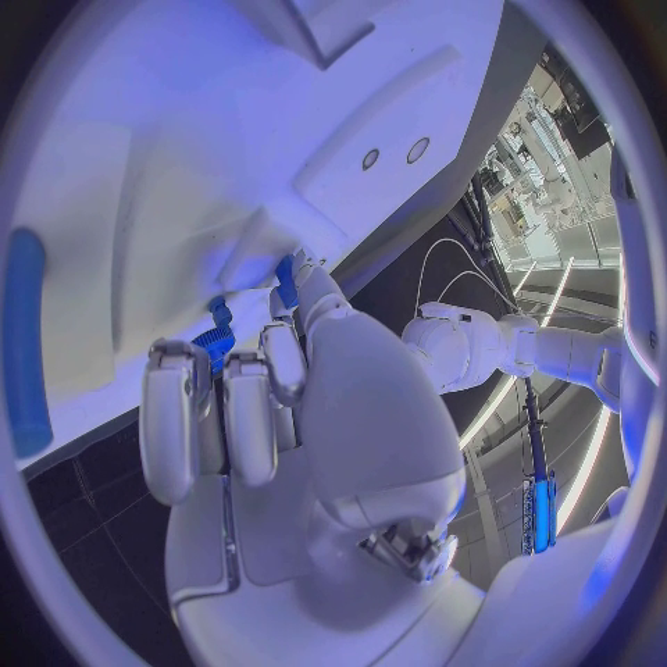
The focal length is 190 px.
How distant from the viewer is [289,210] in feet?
0.32

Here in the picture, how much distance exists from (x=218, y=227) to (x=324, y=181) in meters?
0.06

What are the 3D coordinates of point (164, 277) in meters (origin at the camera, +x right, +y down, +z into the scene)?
(-0.079, -0.022, 0.070)

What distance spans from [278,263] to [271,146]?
73mm

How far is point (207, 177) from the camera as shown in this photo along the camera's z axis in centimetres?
5.2

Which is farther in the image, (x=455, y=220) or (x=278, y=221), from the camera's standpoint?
(x=455, y=220)

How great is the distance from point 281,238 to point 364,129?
0.07 metres

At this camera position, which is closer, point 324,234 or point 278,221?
point 278,221

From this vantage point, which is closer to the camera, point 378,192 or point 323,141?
point 323,141

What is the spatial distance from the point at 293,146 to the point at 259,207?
30mm

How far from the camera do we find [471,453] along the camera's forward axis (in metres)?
1.99

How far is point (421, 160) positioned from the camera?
121mm

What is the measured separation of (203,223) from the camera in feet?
0.22

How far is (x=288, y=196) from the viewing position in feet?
0.29

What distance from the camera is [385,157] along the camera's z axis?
9.5cm

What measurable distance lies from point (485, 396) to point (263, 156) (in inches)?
62.36

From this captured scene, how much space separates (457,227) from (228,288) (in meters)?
0.73

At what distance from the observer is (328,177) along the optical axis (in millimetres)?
85

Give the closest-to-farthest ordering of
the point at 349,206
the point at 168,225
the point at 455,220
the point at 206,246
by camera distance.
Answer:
the point at 168,225 → the point at 206,246 → the point at 349,206 → the point at 455,220

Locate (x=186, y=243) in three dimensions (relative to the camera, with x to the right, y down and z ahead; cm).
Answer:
(-6.3, -3.2, 6.7)

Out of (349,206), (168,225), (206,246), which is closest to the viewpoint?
(168,225)

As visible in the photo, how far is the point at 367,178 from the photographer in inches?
4.16

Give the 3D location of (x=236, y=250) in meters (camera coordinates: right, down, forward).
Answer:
(-0.051, -0.037, 0.096)
